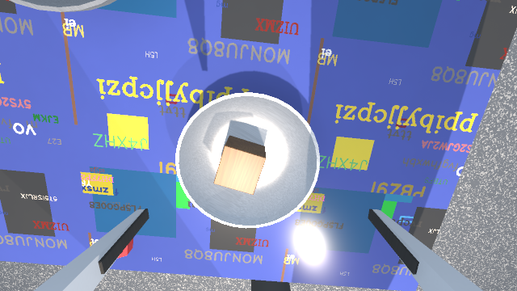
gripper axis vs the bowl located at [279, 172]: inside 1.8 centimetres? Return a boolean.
false

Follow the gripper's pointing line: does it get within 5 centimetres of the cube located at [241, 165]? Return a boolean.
true

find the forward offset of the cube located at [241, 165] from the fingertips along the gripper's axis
about 9.8 centimetres

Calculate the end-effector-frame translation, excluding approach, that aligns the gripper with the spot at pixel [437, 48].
right 17.9 centimetres, up 9.5 centimetres

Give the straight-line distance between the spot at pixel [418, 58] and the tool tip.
about 23.3 centimetres

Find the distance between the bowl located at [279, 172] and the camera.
about 25.3 centimetres

